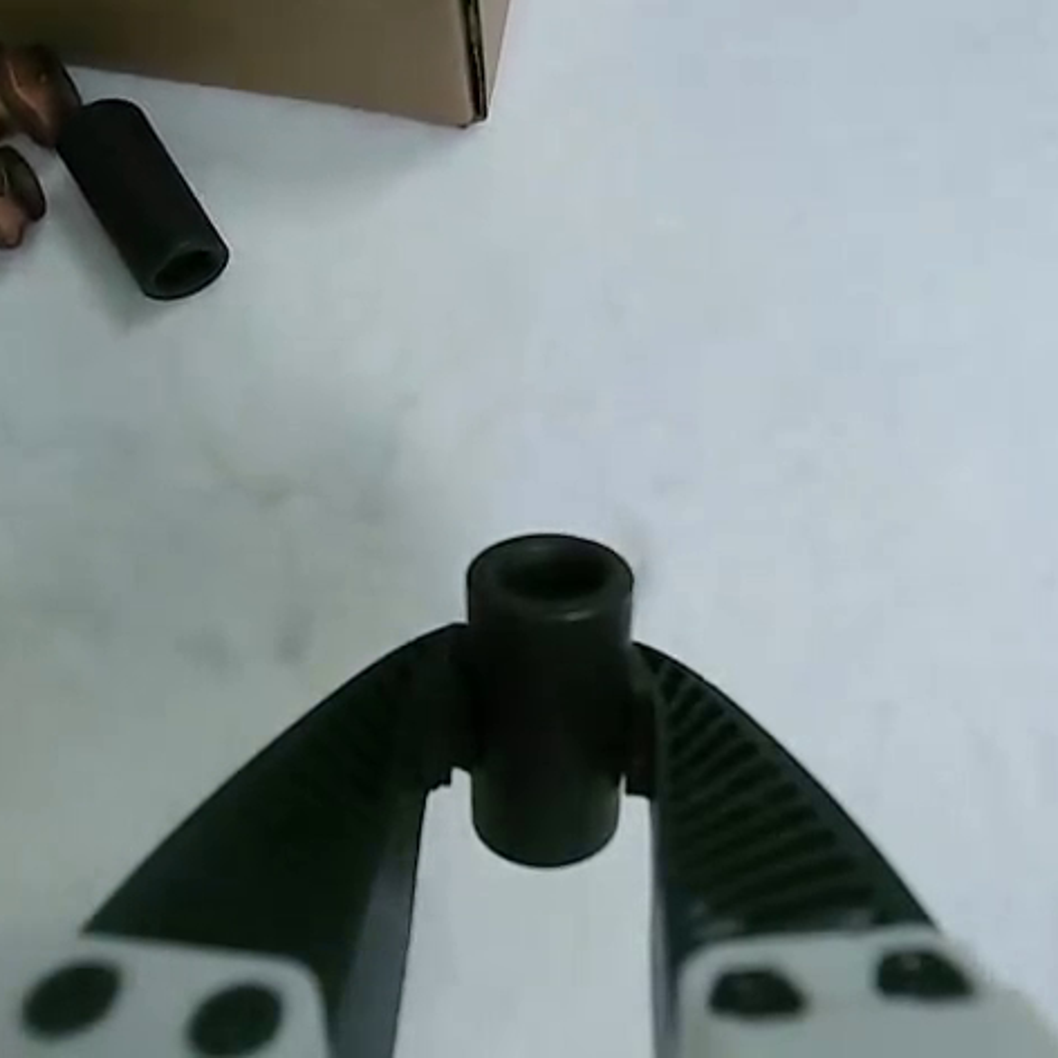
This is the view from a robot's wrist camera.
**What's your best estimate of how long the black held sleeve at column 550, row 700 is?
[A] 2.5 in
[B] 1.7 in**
B

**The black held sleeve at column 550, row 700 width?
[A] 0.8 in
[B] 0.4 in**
A

